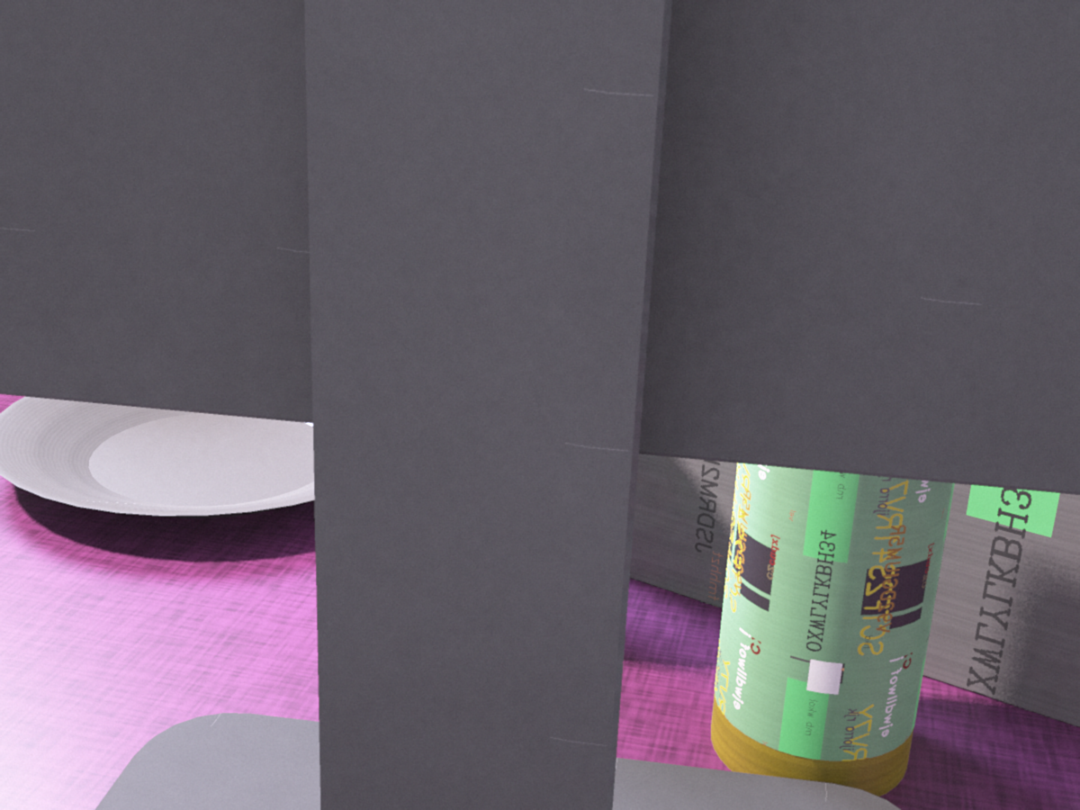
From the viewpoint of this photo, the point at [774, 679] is 0.369 m away.
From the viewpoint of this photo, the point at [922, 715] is 0.421 m away.
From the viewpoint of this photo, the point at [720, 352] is 0.241 m away.
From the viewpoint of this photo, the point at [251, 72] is 0.235 m away.
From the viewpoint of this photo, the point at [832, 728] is 0.368 m away.
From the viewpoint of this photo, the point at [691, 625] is 0.469 m away.
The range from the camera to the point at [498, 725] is 0.244 m.
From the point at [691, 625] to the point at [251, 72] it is 0.290 m.
